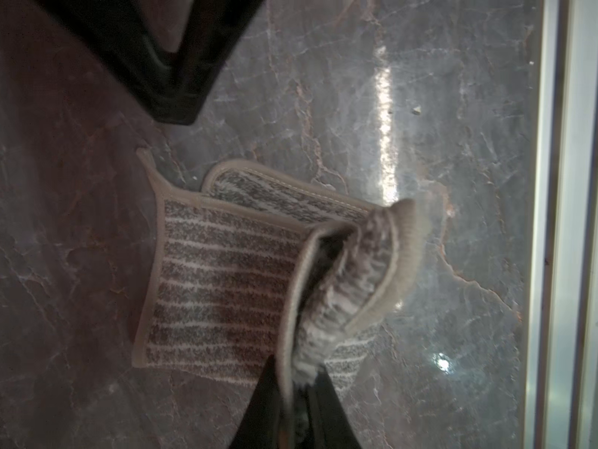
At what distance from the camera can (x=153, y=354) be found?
0.574 feet

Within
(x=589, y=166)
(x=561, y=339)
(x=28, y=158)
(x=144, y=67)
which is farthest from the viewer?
(x=561, y=339)

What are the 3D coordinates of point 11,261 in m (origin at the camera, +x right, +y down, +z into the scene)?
(-0.186, 0.022, 0.159)

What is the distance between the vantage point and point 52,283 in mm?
163

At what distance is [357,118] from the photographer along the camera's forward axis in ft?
0.525

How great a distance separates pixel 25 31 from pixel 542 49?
0.311m

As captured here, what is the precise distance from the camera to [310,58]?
152 mm

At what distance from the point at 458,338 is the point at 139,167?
24.9cm

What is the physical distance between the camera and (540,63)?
163 mm

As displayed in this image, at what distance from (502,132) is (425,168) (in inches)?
2.19

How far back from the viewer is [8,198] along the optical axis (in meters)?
0.152

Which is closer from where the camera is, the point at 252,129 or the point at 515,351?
the point at 252,129

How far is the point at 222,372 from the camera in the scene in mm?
179

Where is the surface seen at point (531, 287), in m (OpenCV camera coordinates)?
(0.171, 0.043, 0.188)

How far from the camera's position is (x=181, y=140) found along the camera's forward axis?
154mm

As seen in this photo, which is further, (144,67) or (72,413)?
(72,413)
